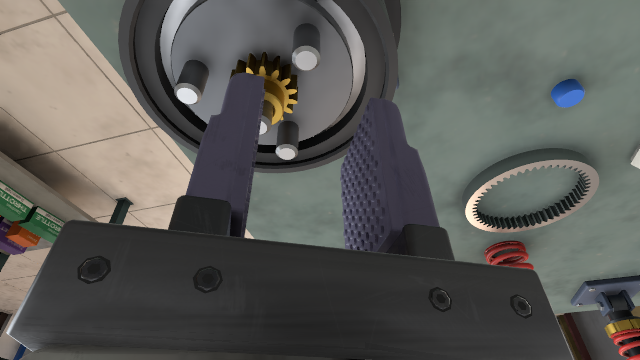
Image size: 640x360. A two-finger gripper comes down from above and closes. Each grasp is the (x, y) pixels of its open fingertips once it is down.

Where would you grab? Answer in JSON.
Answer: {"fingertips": [[565, 177], [606, 163]]}

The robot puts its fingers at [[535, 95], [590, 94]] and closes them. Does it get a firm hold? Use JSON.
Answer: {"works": true}

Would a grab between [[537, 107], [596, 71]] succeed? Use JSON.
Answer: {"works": true}

